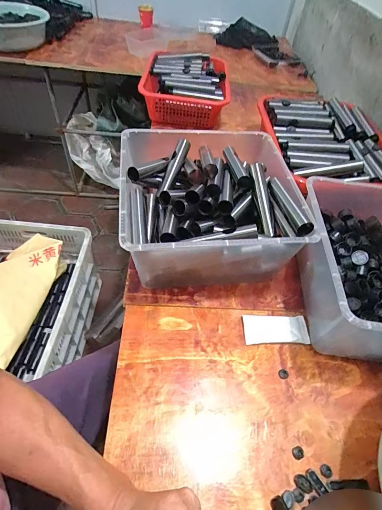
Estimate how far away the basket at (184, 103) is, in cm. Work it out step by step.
Opposite edges: (138, 90), (230, 90)
Real span ≈ 28.0 cm
Span in pixels = 230 - 138 = 92 px
Focal length ≈ 300 px
Distance = focal length × real span / span in pixels = 300 × 28.0 / 92 = 91.3 cm
